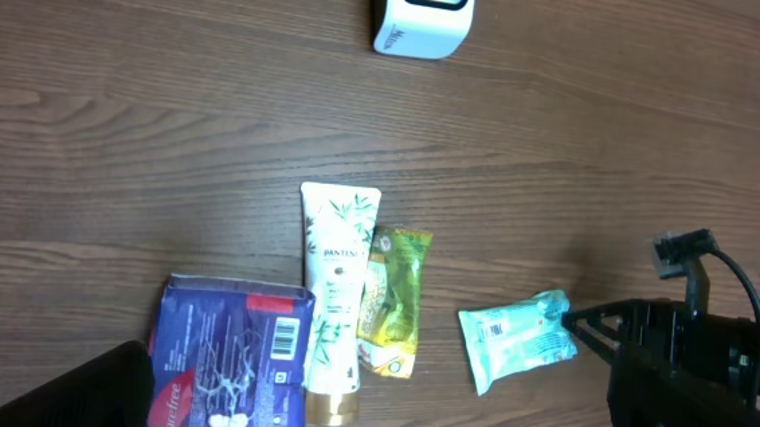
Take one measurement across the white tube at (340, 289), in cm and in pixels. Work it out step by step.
Real span ≈ 21.3 cm
Edge pixels: (340, 185), (340, 424)
Span in the image = 424 - 185 = 239 px
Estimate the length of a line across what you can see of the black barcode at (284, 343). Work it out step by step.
Real span ≈ 3.4 cm
Edge pixels: (282, 359), (288, 316)
Span in the image = sqrt((288 - 282)^2 + (359 - 316)^2) = 43 px
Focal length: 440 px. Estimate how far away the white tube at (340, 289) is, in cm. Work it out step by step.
Distance = focal length * real span / span in the image = 440 * 21.3 / 239 = 39.2 cm
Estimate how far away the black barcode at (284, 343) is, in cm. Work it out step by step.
Distance = focal length * real span / span in the image = 440 * 3.4 / 43 = 34.8 cm
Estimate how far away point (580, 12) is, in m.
0.541
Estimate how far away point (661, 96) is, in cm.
57.4
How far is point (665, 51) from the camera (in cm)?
58.2
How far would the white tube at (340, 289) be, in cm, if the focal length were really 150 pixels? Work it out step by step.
Distance = focal length * real span / span in the image = 150 * 21.3 / 239 = 13.4 cm
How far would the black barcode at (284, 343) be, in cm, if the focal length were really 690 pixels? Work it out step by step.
Distance = focal length * real span / span in the image = 690 * 3.4 / 43 = 54.6 cm
